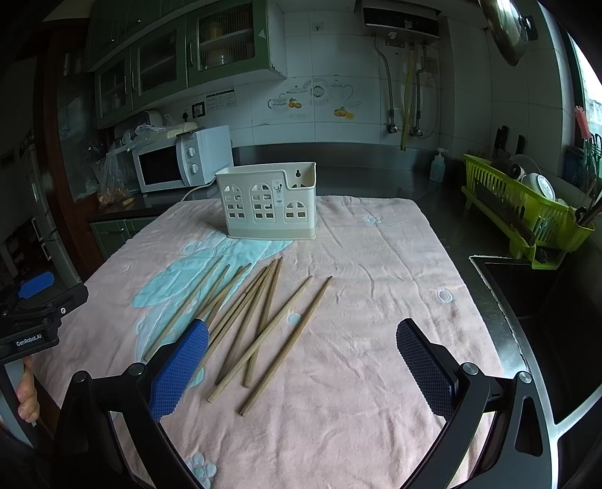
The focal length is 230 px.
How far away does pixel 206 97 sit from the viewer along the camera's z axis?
99.2cm

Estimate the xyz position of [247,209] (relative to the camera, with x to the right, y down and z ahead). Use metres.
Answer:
(-0.105, -0.094, 0.449)

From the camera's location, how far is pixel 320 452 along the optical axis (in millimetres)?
157

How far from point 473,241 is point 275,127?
3.423 feet

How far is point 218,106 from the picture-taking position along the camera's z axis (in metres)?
1.02

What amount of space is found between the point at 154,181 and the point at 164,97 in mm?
422

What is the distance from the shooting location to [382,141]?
1026mm

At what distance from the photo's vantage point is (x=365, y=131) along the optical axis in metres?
1.02

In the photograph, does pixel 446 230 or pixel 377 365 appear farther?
pixel 446 230

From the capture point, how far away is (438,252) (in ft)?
1.34

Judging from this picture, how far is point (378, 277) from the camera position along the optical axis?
35.9 centimetres

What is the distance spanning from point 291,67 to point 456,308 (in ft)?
3.96

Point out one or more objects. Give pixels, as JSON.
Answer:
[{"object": "sink", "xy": [546, 301]}, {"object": "green dish rack", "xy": [527, 211]}]

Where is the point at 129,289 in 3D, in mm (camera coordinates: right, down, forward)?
(-331, 65, 357)

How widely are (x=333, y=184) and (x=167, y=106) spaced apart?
1134 millimetres

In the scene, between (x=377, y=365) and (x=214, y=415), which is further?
(x=377, y=365)

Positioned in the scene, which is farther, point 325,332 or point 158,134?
point 158,134

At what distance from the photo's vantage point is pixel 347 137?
105.2 centimetres
